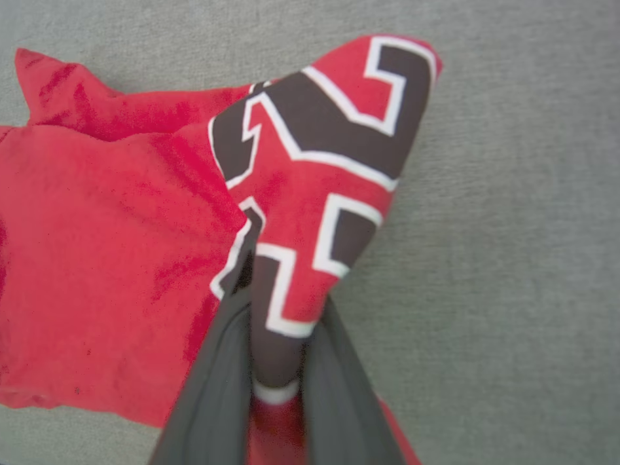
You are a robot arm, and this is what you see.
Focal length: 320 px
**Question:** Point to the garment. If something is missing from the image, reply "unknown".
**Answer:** (83,259)

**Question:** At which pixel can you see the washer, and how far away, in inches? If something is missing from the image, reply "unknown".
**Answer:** unknown

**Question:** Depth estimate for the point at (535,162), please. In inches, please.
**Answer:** Approximately 5.6 inches

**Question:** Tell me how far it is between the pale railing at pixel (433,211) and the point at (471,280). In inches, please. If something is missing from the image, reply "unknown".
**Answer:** unknown

